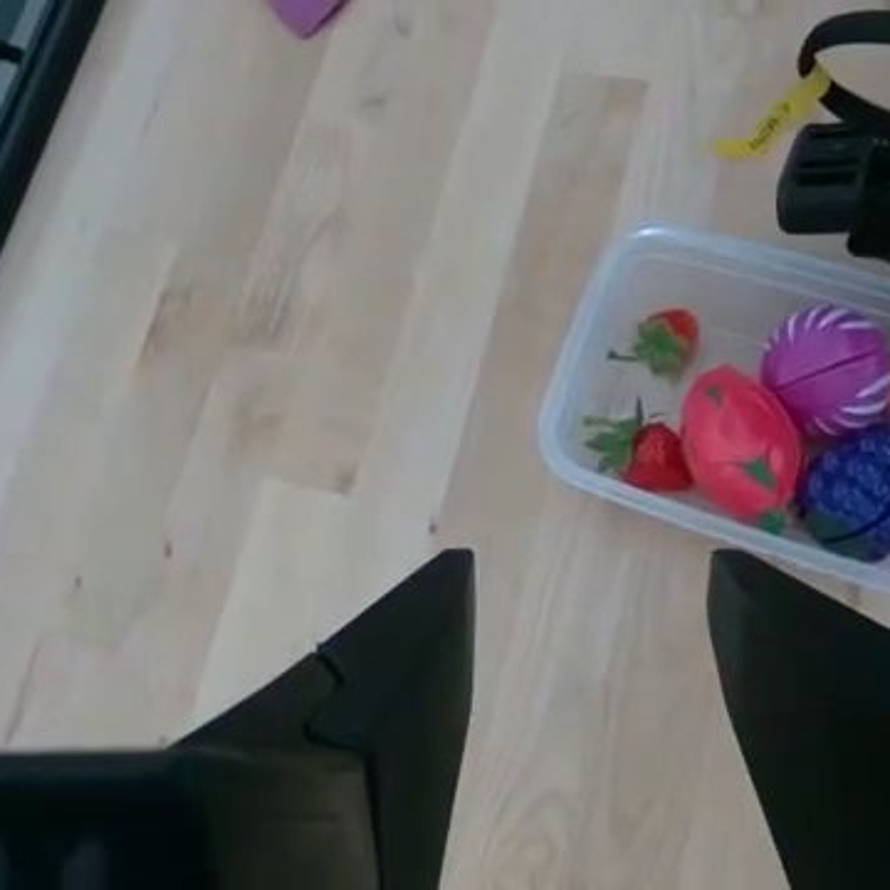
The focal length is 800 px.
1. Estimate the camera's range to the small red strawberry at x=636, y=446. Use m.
0.352
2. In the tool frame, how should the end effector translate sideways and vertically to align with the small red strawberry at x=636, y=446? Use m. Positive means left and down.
-0.038, 0.062
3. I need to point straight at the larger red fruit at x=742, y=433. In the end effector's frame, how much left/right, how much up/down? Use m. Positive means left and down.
-0.075, 0.046
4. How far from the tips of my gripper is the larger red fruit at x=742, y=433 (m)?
0.224
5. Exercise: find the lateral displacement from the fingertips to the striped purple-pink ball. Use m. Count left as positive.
-0.112
